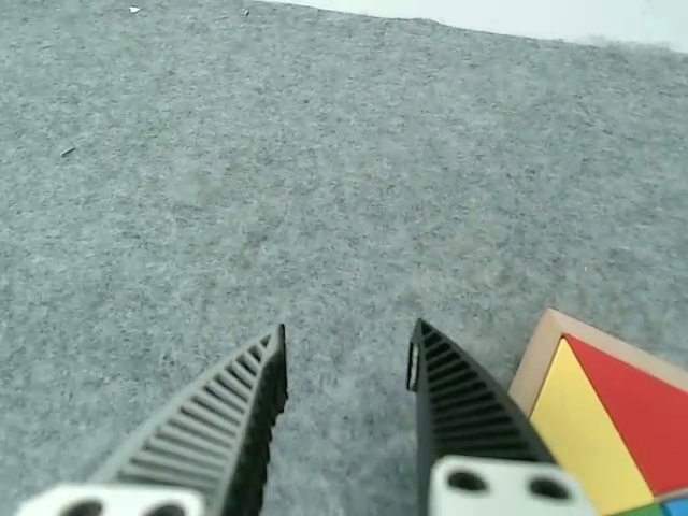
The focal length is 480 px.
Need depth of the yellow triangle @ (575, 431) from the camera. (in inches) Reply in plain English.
From where the picture was taken, the yellow triangle @ (575, 431) is about 7.0 in away.

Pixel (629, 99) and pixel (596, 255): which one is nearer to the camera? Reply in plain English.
Weighing pixel (629, 99) against pixel (596, 255) for camera distance, the nearer is pixel (596, 255).

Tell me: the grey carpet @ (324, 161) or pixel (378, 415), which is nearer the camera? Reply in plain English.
Out of the grey carpet @ (324, 161) and pixel (378, 415), closest to the camera is pixel (378, 415).

